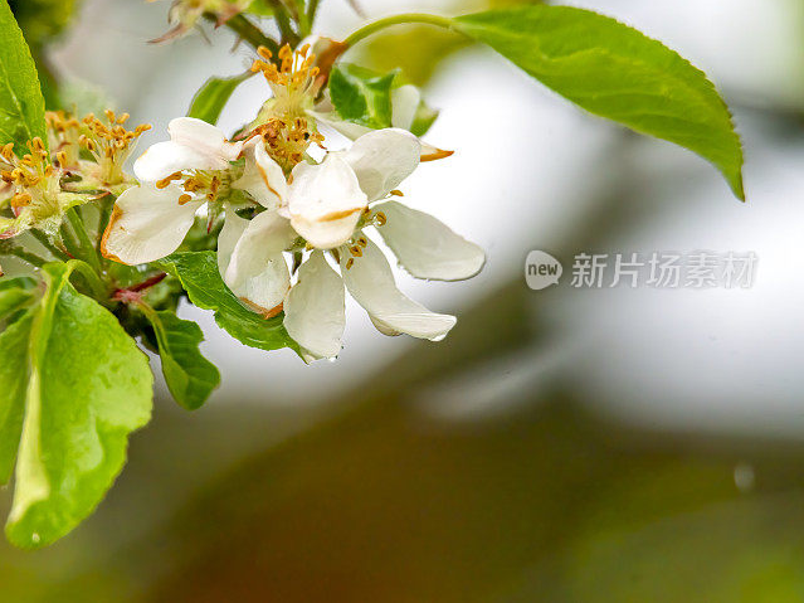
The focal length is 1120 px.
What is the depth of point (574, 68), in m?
0.179
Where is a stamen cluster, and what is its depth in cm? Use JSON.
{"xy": [27, 184], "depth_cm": 16.2}
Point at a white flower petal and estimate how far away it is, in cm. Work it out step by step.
Location: (389, 298)
Edges: (344, 257), (438, 340)
Size in pixels = √((438 − 344)² + (340 − 257)²) = 125 px
True size ≈ 1.9 cm
Depth = focal length × true size / size in pixels = 1120 × 1.9 / 125 = 17.0 cm
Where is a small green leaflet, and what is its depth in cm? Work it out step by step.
Location: (614, 76)
Edges: (456, 18), (740, 141)
Size in pixels = √((740 − 456)² + (141 − 18)²) = 309 px
True size ≈ 5.0 cm
Depth = focal length × true size / size in pixels = 1120 × 5.0 / 309 = 18.1 cm
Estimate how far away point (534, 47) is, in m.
0.181
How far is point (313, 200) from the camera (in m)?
0.146
